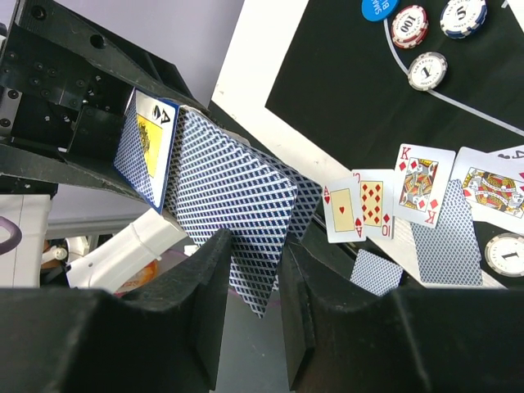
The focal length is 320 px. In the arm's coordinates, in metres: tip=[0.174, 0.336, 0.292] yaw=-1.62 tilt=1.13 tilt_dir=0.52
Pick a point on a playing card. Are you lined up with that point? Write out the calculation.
Playing card: pixel (422, 168)
Spot straight below the gripper: (253, 235)
Gap right in the image ≈ -0.039 m (as if seen from straight overhead; perspective puts the point's pixel right of the landing spot)
Gap up in the image ≈ 0.051 m
Image right, in the arm's axes = (cos(yaw), sin(yaw)) = (cos(-1.62), sin(-1.62)) = (-0.049, -0.999)
Image up, in the arm's axes = (-sin(yaw), cos(yaw)) = (0.999, -0.049)
Move = gap right × image right + gap up × image up = -0.039 × (-0.049, -0.999) + 0.051 × (0.999, -0.049) = (0.053, 0.036) m
Target = tip + move = (0.174, 0.336) + (0.053, 0.036) = (0.227, 0.372) m
Length of the move = √(0.053² + 0.036²) = 0.064 m
Lined up (within 0.02 m)? 0.064 ≥ 0.02, so no
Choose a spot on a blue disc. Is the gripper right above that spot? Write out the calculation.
Blue disc: pixel (373, 11)
Spot straight below the gripper: (253, 235)
Gap right in the image ≈ -0.096 m (as if seen from straight overhead; perspective puts the point's pixel right of the landing spot)
Gap up in the image ≈ 0.253 m
Image right, in the arm's axes = (cos(yaw), sin(yaw)) = (cos(-1.62), sin(-1.62)) = (-0.049, -0.999)
Image up, in the arm's axes = (-sin(yaw), cos(yaw)) = (0.999, -0.049)
Move = gap right × image right + gap up × image up = -0.096 × (-0.049, -0.999) + 0.253 × (0.999, -0.049) = (0.257, 0.084) m
Target = tip + move = (0.174, 0.336) + (0.257, 0.084) = (0.431, 0.420) m
Length of the move = √(0.257² + 0.084²) = 0.270 m
Lined up (within 0.02 m)? 0.270 ≥ 0.02, so no
